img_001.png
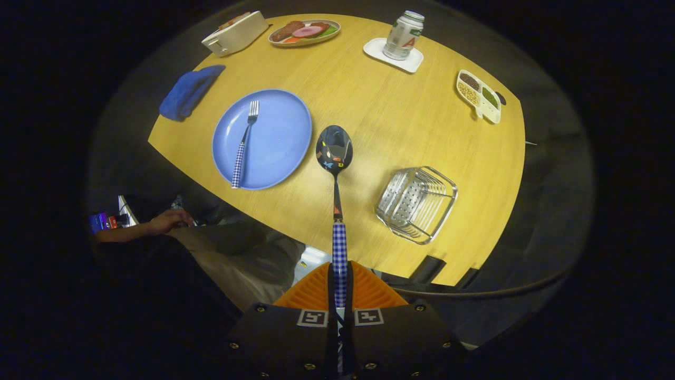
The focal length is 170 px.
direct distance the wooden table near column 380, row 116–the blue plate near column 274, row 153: 0.21 m
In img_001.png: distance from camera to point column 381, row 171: 0.29 m
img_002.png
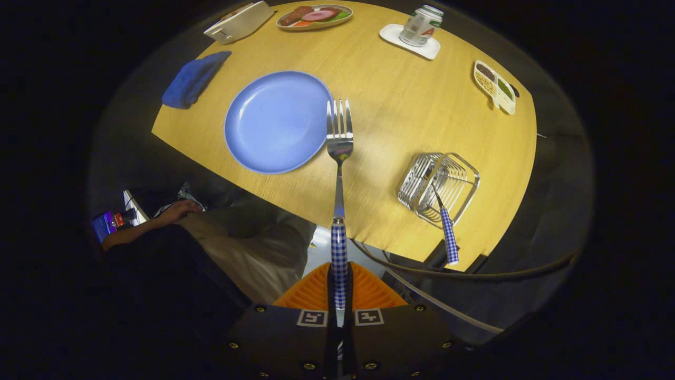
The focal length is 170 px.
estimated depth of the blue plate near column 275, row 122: 0.26 m
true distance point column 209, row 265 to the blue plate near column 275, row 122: 0.29 m
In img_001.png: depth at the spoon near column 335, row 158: 0.17 m
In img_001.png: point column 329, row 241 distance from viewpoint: 0.31 m
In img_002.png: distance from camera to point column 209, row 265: 0.19 m
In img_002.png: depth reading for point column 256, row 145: 0.27 m
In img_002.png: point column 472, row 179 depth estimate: 0.27 m
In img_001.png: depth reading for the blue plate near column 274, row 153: 0.28 m
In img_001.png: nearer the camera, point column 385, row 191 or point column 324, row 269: Point column 324, row 269
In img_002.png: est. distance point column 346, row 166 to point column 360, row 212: 0.10 m
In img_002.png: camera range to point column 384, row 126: 0.26 m
